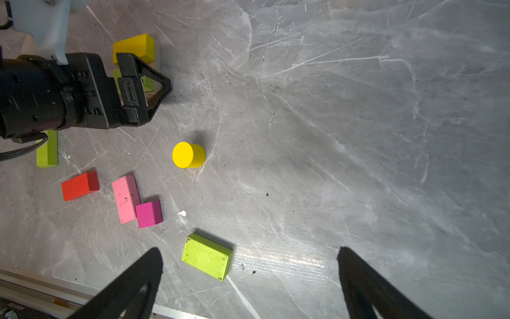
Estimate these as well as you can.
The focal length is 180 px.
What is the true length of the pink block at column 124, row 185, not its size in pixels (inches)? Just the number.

2.3

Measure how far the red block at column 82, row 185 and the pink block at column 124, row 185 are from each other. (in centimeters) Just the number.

8.8

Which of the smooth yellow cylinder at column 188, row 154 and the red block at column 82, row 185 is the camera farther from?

red block

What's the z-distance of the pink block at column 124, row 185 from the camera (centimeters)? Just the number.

26.0

